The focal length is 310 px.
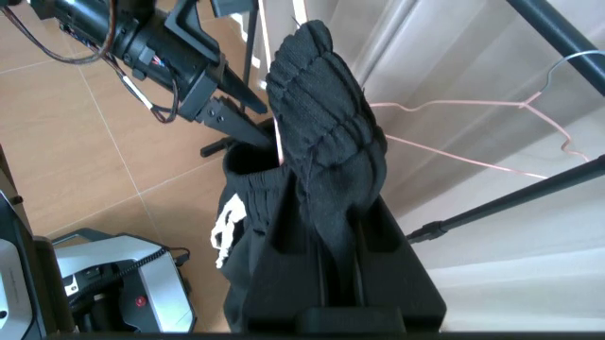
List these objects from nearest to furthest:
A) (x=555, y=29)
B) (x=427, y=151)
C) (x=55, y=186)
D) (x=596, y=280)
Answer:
1. (x=555, y=29)
2. (x=596, y=280)
3. (x=427, y=151)
4. (x=55, y=186)

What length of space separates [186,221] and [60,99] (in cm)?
80.9

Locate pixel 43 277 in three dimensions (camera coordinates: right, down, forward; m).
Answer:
(-0.346, 0.145, 0.404)

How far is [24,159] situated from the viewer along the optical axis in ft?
3.990

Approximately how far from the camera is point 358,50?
0.930 metres

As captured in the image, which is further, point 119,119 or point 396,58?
point 119,119

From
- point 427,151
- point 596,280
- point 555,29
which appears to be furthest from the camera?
point 427,151

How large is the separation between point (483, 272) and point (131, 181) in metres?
1.377

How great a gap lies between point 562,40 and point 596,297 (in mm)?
721

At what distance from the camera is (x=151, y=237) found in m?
1.219

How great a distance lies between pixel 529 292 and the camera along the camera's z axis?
0.852 m

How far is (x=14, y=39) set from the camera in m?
1.408

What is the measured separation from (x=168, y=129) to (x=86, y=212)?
1.583 ft

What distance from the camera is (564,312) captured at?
0.776 m

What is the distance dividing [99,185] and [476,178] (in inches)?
54.33

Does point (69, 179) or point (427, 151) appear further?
point (69, 179)

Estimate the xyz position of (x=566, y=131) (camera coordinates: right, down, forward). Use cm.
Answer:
(51.1, -7.3, 57.5)

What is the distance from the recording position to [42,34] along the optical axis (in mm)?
1453

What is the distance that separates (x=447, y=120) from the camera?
0.792 metres

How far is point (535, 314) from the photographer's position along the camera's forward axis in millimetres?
870

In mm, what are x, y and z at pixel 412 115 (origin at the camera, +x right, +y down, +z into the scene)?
(329, -159, 888)

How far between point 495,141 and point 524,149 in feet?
0.200
